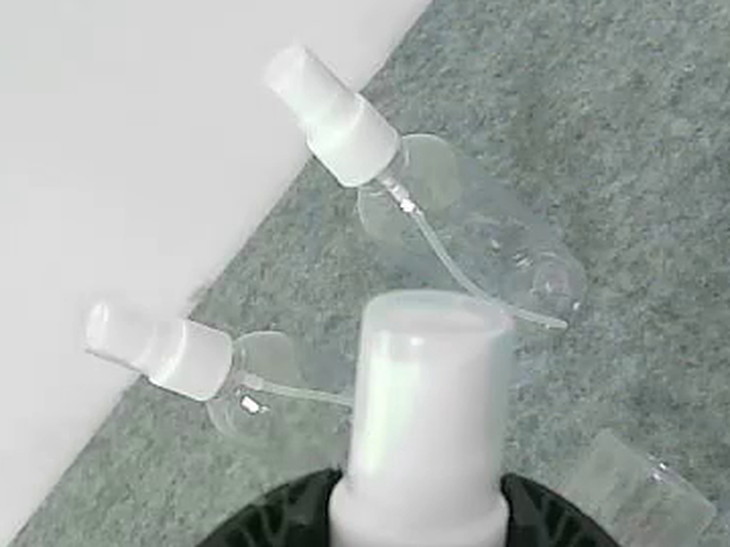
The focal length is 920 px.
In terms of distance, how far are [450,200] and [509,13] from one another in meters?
0.174

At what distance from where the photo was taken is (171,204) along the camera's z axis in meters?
0.476

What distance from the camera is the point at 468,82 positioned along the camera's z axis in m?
0.399

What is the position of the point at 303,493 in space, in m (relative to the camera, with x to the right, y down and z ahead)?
(-0.009, 0.031, 0.129)

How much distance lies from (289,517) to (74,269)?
378 mm

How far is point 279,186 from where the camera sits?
487 mm

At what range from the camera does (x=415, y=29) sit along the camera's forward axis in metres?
0.435

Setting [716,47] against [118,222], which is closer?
[716,47]

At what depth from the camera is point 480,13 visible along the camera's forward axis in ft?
1.352

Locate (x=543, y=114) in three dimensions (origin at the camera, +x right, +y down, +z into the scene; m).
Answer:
(0.070, -0.062, 0.359)

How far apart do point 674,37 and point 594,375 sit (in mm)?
129

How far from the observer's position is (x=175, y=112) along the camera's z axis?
457mm

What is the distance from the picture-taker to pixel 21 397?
49.3 cm

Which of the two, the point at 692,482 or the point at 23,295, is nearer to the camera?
the point at 692,482

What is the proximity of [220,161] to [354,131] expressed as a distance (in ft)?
0.805

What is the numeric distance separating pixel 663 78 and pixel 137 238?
27.3 centimetres

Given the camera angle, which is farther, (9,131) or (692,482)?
(9,131)

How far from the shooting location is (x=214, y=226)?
0.487 metres

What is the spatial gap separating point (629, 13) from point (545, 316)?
129 mm

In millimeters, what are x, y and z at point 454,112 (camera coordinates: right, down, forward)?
(38, -68, 396)

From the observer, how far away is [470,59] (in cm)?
40.4
